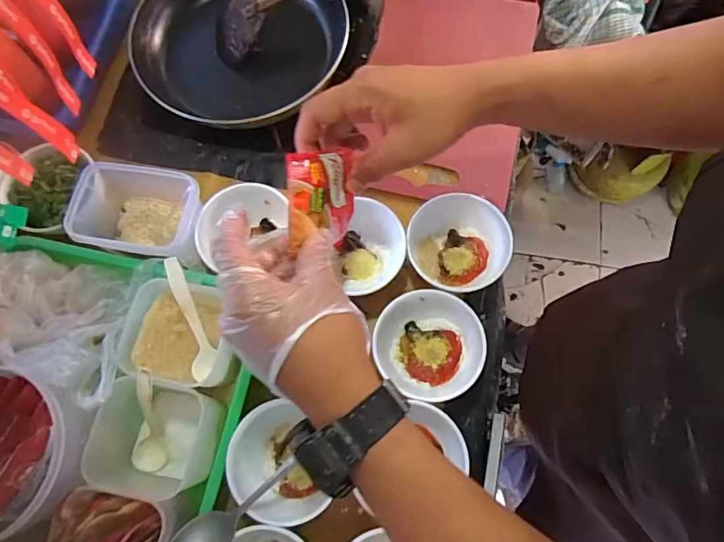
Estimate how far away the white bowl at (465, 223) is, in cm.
46.3
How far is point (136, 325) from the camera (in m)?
0.393
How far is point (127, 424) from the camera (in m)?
0.370
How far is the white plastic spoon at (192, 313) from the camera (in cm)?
41.4
